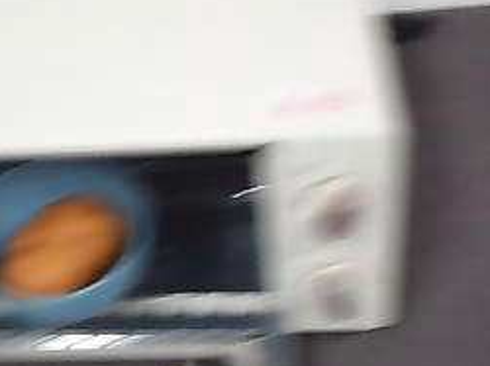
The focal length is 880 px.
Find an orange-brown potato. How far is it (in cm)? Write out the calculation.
Position in the image: (69, 245)
Edge pixels: (14, 292), (110, 208)
Size in pixels = √((110 − 14)² + (292 − 208)²) = 128 px
Physical size ≈ 7.8 cm
Depth = focal length × physical size / size in pixels = 880 × 7.8 / 128 = 53.6 cm
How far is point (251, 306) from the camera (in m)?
0.59
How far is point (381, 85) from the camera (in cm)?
49.6
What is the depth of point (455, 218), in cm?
70.2
